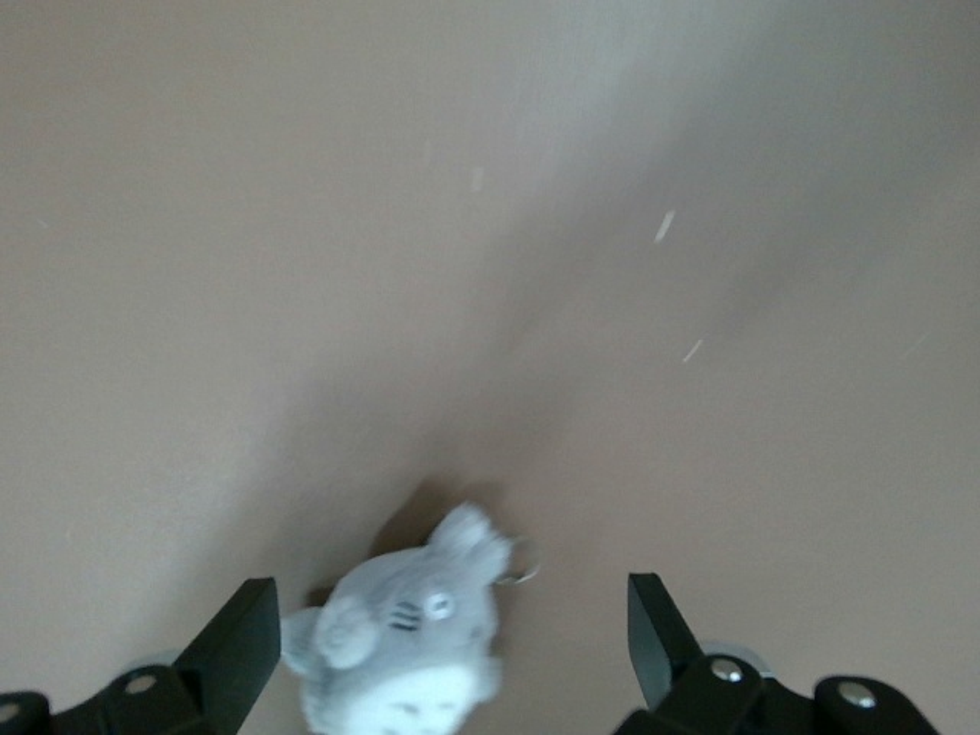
Is the small grey plush toy rightward of where the gripper currently is? Write 1 for yes and 0 for no.
Answer:
0
Ignoring left-right and up-down, how far ahead of the fingers along the approach axis is the small grey plush toy?
Answer:
About 0.065 m
Need the vertical delta between the gripper's pointing axis and the small grey plush toy in gripper coordinates.
Answer:
Down by 0.064 m
